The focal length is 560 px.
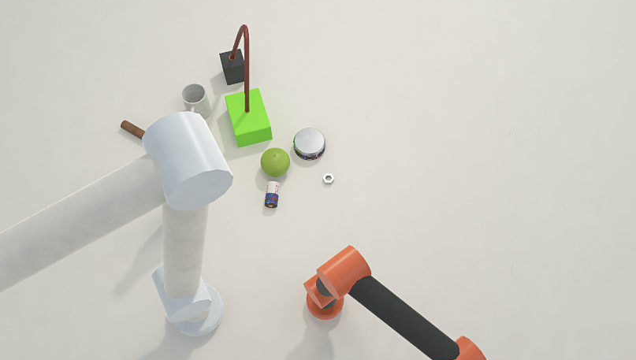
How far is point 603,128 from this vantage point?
5.031 feet

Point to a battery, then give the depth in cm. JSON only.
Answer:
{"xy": [272, 194], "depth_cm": 140.2}

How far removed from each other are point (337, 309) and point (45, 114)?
969 mm

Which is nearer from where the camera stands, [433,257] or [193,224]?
[193,224]

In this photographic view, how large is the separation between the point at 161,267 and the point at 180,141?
1.574ft

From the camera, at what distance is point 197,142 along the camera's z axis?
72.1 cm

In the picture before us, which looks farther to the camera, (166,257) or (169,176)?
(166,257)

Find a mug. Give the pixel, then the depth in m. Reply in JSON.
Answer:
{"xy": [194, 96], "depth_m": 1.533}

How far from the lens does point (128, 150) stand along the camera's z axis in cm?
149.5

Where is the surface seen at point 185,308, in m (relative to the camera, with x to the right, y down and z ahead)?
(-0.259, 0.251, 1.093)

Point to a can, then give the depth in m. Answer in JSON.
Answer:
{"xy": [309, 143], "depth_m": 1.466}

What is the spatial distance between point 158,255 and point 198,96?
45.3 cm

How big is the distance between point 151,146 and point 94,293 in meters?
0.739

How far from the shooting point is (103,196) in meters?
0.714

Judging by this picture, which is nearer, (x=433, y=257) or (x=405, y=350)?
(x=405, y=350)

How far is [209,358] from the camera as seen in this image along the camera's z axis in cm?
125.9

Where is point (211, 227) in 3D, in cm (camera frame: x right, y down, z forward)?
(-26.7, 11.8, 139.8)

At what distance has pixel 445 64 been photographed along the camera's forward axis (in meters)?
1.627

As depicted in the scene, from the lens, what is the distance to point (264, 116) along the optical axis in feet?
4.809

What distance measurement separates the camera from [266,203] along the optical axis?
139.8 cm
